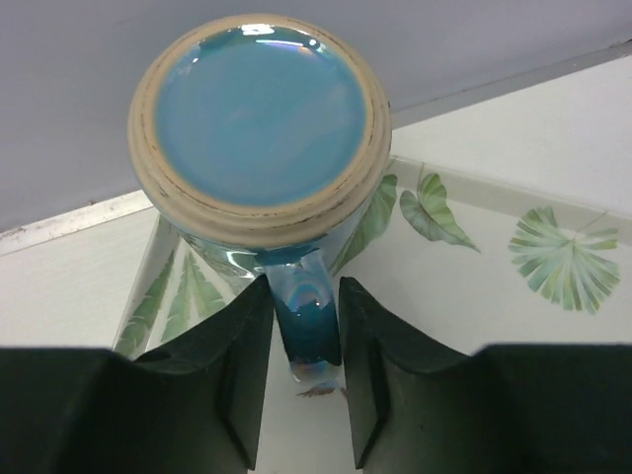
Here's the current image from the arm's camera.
Reading the image from its top edge downward, does the mug come before the handle?
A) no B) yes
-> B
Using the usual image convention with the origin at the top-left corner, which has a greater row index: the mug or the handle?
A) the handle B) the mug
-> A
